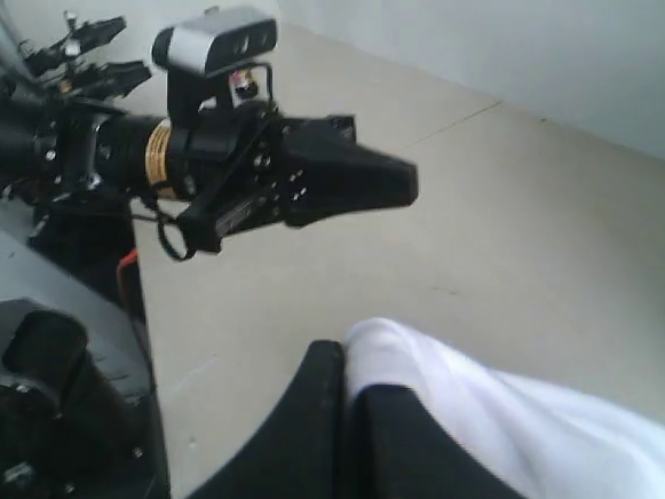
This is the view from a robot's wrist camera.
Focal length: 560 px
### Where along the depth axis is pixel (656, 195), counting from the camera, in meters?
about 0.681 meters

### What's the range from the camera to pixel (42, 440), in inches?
about 19.5 inches

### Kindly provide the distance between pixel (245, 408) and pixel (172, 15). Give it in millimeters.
about 1703 millimeters

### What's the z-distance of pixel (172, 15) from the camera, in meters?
about 1.929 meters

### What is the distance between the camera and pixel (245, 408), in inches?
about 24.0 inches

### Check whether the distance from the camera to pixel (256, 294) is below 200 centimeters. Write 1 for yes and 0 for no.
1

